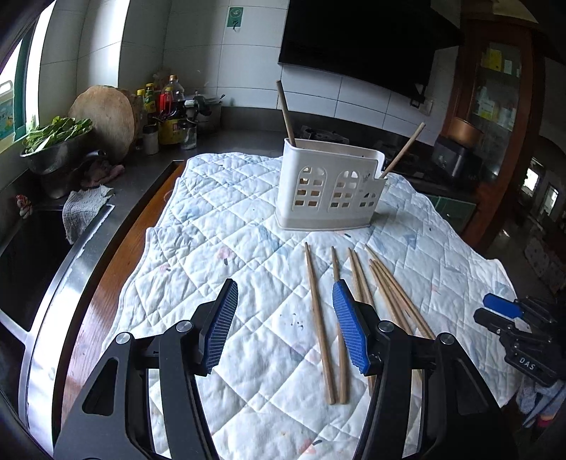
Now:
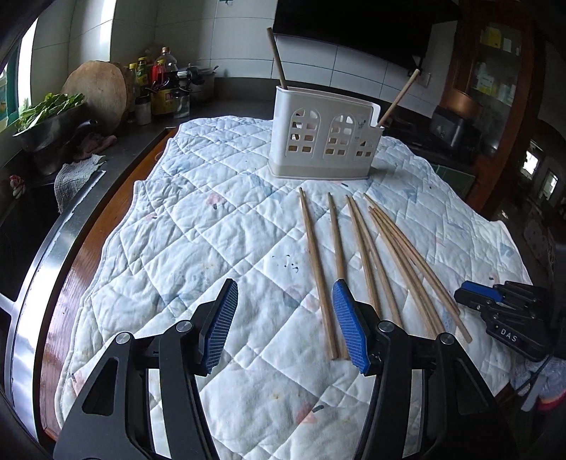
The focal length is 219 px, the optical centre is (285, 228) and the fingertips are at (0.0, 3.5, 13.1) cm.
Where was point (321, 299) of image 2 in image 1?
[322, 353]
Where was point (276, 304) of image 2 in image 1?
[284, 359]
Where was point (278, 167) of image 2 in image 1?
[285, 220]
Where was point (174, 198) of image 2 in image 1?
[186, 250]
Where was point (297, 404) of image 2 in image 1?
[300, 439]
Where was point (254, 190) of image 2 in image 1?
[262, 245]
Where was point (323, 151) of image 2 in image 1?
[328, 205]
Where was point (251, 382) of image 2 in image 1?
[263, 422]
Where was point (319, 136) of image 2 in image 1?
[325, 191]
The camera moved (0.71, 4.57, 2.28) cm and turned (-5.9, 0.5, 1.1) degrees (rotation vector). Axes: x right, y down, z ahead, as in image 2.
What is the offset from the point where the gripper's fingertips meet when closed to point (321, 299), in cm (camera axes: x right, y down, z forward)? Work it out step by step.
Match in image 1: (322, 353)
Lens distortion: too large to triangulate
Estimated depth ≈ 19.2 cm
Right of the camera ≈ 3.3 cm
Down from the camera ≈ 6.5 cm
Offset = (right, down, depth) − fingertips = (3.3, 6.5, 19.2) − (0.0, 3.5, 13.1) = (3.3, 3.0, 6.1) cm
Is that point where the fingertips would close? no
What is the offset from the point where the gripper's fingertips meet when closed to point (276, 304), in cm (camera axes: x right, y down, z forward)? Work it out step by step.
Match in image 1: (284, 359)
Lens distortion: too large to triangulate
Estimated depth ≈ 18.7 cm
Right of the camera ≈ -0.8 cm
Down from the camera ≈ 6.8 cm
Offset = (right, down, depth) − fingertips = (-0.8, 6.8, 18.7) − (0.0, 3.5, 13.1) = (-0.8, 3.3, 5.6) cm
Is that point where the fingertips would close? no
